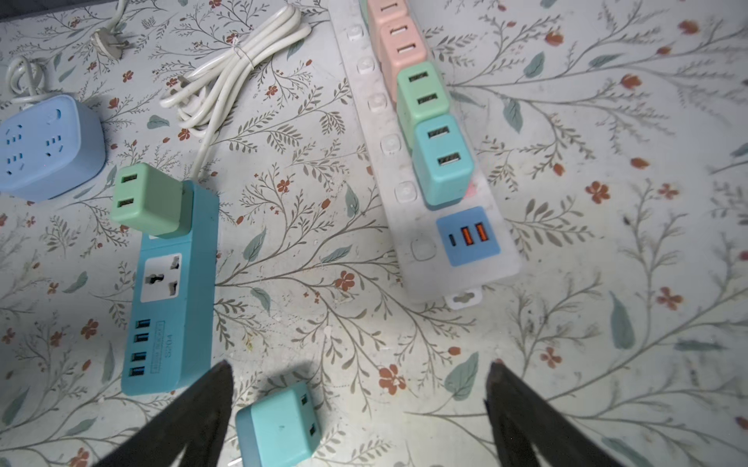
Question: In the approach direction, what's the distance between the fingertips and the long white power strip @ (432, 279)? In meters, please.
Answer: 0.082 meters in the pointing direction.

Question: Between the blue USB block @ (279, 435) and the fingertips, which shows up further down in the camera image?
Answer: In the camera image, the blue USB block @ (279, 435) appears further down.

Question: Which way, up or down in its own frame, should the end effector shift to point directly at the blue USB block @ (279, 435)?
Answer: It's down in the gripper's frame.

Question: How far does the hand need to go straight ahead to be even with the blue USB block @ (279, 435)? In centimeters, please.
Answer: 3.4 centimeters more.

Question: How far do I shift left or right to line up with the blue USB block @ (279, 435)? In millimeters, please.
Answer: Looks like 51 millimeters left.

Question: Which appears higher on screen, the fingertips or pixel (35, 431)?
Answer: In the camera image, the fingertips appear higher than pixel (35, 431).

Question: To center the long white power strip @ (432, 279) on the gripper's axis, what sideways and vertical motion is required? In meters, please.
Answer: It's 0.051 meters right and 0.022 meters down.

